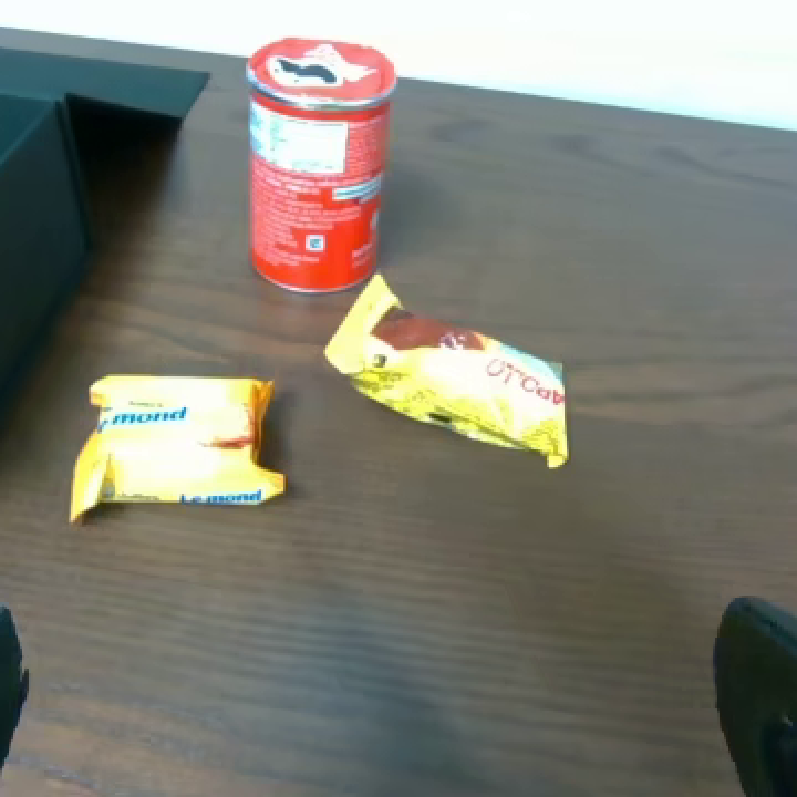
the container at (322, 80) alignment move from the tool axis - 1.7 centimeters left and 6.6 centimeters up.
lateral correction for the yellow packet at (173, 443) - Left.
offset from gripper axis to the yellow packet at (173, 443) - 6.7 centimeters left and 5.3 centimeters down.
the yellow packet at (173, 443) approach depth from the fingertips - 15.8 centimeters.
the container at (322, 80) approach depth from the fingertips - 26.6 centimeters.
